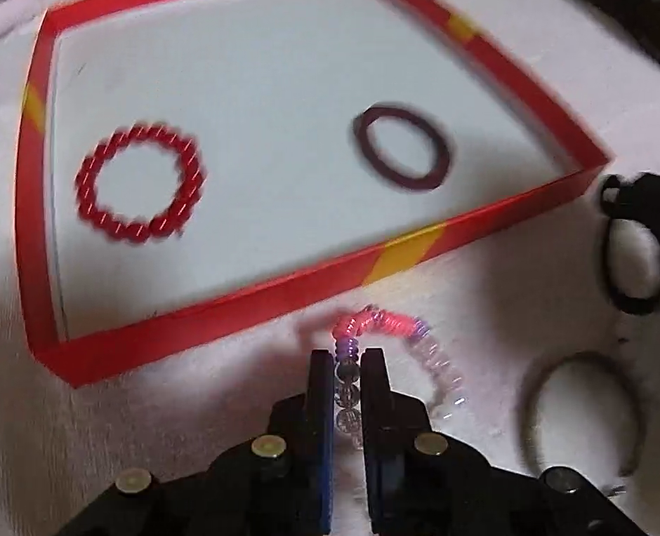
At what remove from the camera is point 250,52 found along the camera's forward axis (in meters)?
0.228

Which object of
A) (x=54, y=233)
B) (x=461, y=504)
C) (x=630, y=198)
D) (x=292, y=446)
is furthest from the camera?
(x=54, y=233)

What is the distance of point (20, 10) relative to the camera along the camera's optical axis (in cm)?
27.9

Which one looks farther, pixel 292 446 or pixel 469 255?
pixel 469 255

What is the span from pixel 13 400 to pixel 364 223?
154 millimetres

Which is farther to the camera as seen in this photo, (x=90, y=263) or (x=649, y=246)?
(x=649, y=246)

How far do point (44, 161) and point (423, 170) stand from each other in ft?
0.582

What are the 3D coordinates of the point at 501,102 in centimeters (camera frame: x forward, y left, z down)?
(23.6, -10.6, -10.1)

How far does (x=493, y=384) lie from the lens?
14.5 centimetres

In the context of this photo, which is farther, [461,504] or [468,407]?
[468,407]

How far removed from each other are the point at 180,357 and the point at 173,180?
76 mm

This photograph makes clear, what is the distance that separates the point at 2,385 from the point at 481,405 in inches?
6.93

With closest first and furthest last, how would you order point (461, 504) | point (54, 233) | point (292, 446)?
point (461, 504), point (292, 446), point (54, 233)

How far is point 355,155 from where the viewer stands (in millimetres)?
191

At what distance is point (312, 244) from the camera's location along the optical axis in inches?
6.43

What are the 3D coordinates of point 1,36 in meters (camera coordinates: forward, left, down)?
(0.278, 0.319, -0.218)

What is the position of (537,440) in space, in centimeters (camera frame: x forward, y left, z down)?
(13.5, -7.5, 6.4)

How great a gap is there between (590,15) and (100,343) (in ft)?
2.108

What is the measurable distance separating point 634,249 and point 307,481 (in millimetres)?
209

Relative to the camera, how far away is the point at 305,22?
25.6cm

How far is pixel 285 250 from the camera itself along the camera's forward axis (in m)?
0.161

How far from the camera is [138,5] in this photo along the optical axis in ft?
0.808

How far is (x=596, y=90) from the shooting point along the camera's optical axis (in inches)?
11.48
